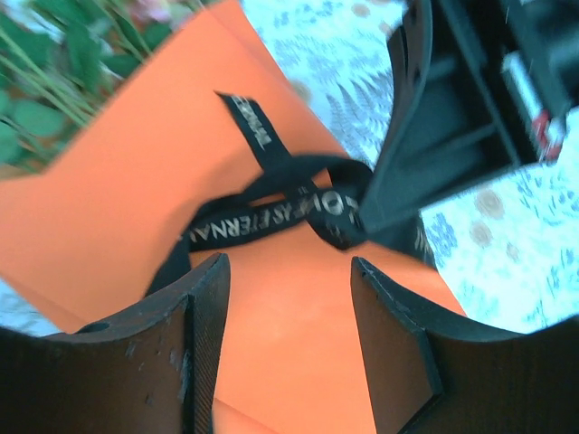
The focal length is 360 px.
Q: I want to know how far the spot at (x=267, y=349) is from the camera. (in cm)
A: Approx. 22.7 cm
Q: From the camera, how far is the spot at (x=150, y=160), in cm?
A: Approx. 24.5 cm
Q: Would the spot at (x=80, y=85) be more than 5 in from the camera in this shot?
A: Yep
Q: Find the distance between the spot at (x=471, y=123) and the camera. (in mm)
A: Approx. 177 mm
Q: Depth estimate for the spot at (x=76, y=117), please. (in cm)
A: Approx. 24.4 cm
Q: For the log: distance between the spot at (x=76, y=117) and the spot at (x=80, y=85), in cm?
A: Approx. 3.4 cm
